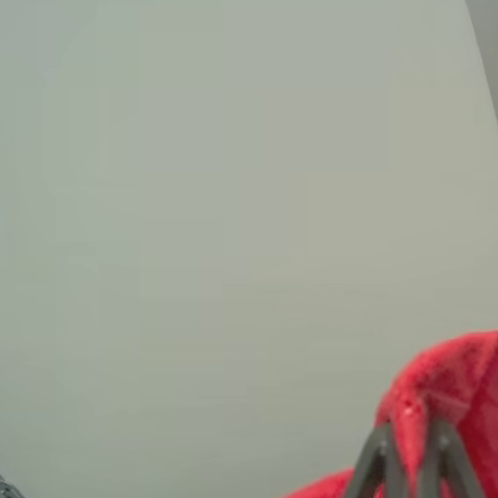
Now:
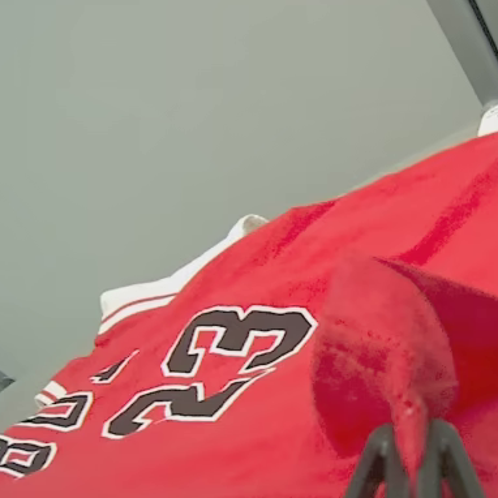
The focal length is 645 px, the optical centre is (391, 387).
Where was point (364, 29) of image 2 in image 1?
[476, 320]
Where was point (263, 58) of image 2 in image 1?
[367, 311]
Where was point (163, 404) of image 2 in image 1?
out of view
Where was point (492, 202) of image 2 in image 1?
out of view
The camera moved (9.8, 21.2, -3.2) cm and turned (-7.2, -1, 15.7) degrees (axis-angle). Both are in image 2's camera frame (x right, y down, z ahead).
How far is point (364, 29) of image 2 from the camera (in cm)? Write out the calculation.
Match in image 1: (476, 320)
Lens distortion: small
With the camera's turn undone = (476, 320) rotated by (7.2, 1, -15.7) degrees = (456, 214)
Disparity in y = 214 - 29 = 185 px
Pixels from centre = 214 - 387 = -173 px
Depth = (focal length × move down - pixels from centre × move ahead) / disparity = (645 × 21.2 - (-173) × (-3.2)) / 185 = (13674 - 553.6) / 185 = 13120.4 / 185 = 70.9 cm
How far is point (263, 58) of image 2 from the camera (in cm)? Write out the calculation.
Match in image 1: (367, 311)
Lens distortion: small
With the camera's turn undone = (367, 311) rotated by (7.2, 1, -15.7) degrees = (346, 236)
Disparity in y = 236 - 58 = 178 px
Pixels from centre = 236 - 387 = -151 px
Depth = (focal length × move down - pixels from centre × move ahead) / disparity = (645 × 21.2 - (-151) × (-3.2)) / 178 = (13674 - 483.2) / 178 = 13190.8 / 178 = 74.1 cm
